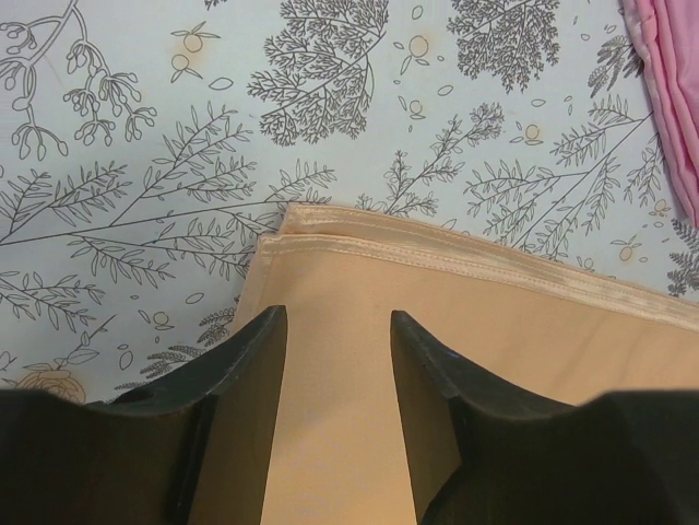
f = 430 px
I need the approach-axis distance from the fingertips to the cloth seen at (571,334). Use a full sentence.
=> The axial distance from the jaws to the cloth seen at (571,334) is 47 millimetres.
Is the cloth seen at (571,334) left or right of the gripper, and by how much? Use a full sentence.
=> Centering the tool tip on the cloth seen at (571,334) calls for a sideways translation of 135 millimetres to the right.
